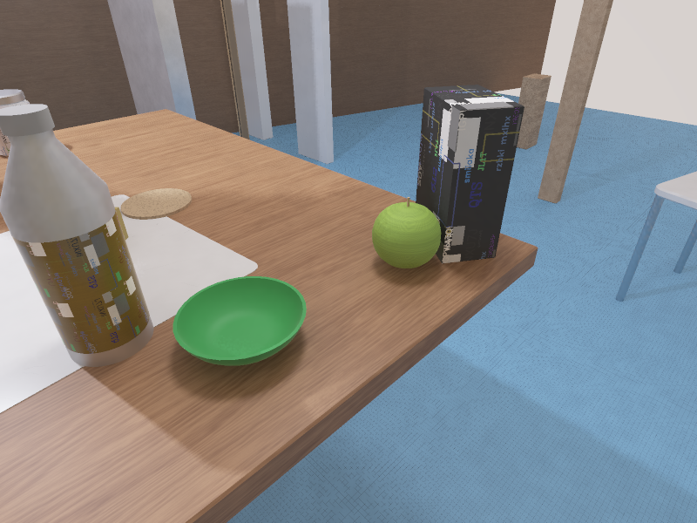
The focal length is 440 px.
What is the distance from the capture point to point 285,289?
1.354ft

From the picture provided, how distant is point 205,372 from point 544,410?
118.2cm

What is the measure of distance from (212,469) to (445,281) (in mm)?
283

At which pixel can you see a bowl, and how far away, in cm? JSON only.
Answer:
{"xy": [240, 320], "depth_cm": 40.9}

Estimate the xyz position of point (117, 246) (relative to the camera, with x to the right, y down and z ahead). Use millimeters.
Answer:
(-177, -12, 340)

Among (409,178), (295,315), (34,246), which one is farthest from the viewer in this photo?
(409,178)

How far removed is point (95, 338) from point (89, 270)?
62 millimetres

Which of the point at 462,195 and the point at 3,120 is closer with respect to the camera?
the point at 3,120

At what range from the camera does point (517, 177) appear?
8.971 feet

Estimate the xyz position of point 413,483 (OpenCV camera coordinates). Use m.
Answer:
(0.160, 0.546, 1.092)

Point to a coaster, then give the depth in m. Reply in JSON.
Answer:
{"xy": [156, 204], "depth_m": 0.622}

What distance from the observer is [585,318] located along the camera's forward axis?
1.605 metres

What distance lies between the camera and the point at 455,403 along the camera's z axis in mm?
1295

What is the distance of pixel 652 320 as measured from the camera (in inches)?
62.69

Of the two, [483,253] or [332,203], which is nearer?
[483,253]

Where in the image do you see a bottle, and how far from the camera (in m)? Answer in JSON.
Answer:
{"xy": [71, 242], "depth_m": 0.309}

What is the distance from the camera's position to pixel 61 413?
32.8 cm

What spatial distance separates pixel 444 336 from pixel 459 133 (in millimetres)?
191

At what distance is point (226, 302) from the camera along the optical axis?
0.417 m

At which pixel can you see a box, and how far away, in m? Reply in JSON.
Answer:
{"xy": [467, 166], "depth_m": 0.434}

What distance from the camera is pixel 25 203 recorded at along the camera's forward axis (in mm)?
291
